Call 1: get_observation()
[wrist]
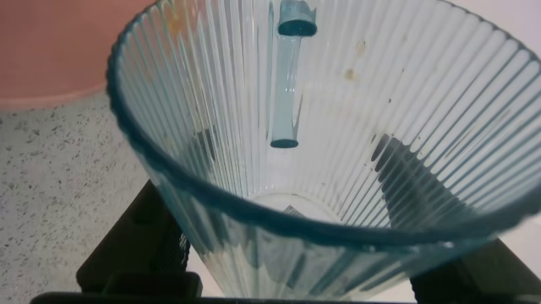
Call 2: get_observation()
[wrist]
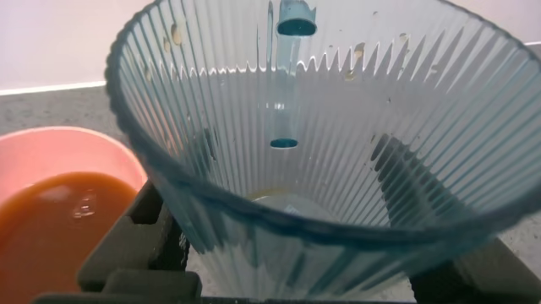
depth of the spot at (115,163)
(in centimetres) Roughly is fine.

roughly 20 centimeters

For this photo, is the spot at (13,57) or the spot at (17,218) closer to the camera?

the spot at (17,218)

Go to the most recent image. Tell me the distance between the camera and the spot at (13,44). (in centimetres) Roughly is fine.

roughly 26 centimeters

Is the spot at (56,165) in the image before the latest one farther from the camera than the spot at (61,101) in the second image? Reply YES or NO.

NO

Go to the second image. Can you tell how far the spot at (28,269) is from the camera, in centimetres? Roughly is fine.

roughly 19 centimeters

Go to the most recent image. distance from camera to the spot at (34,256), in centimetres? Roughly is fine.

roughly 19 centimeters

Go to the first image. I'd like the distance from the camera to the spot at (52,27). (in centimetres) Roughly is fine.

roughly 14 centimeters

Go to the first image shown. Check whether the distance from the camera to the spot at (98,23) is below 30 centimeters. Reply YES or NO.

YES

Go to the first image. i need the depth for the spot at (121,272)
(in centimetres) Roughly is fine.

roughly 6 centimeters

